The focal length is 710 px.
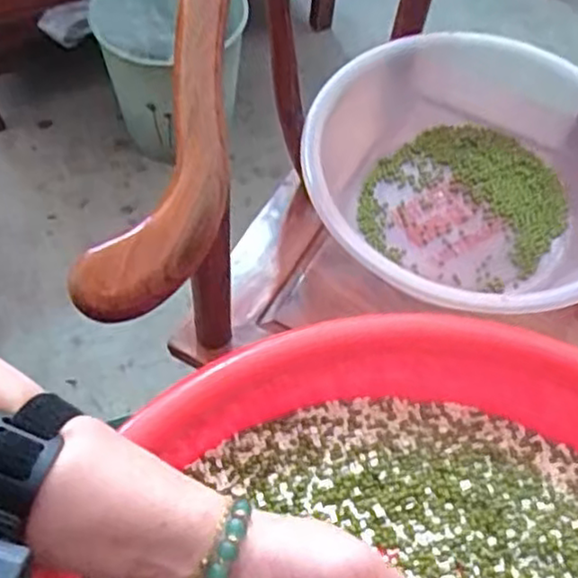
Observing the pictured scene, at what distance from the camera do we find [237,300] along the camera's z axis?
65.3 cm

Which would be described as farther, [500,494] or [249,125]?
[249,125]

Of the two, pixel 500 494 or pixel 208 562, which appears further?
pixel 500 494

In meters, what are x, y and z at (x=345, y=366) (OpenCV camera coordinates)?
(0.036, 0.051, 0.456)

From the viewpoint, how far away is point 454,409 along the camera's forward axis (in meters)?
0.497

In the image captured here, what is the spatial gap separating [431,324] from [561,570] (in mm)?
177

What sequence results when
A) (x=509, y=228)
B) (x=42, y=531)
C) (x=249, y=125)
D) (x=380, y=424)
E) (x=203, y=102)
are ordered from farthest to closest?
1. (x=249, y=125)
2. (x=509, y=228)
3. (x=380, y=424)
4. (x=203, y=102)
5. (x=42, y=531)

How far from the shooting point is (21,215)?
114.2 centimetres

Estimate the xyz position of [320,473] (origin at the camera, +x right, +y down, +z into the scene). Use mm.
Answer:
(20, 119, 448)

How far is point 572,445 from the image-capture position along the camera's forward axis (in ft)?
1.634

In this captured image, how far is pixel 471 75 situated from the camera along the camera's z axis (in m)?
0.731

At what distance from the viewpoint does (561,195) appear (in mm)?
705

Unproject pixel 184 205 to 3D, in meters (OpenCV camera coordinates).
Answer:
(-0.061, -0.048, 0.413)

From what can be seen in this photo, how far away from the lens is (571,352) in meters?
0.453

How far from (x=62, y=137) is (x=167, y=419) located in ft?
3.212

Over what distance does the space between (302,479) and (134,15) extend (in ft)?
2.711

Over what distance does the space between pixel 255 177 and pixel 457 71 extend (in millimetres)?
517

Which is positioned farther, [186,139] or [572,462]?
[572,462]

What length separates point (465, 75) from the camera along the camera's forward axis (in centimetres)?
73.1

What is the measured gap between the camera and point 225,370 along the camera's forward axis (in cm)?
41.2

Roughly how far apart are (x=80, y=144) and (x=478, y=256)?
83.2cm

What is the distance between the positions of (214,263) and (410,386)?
6.60 inches

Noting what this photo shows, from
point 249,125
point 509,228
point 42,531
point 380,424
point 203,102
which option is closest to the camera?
point 42,531
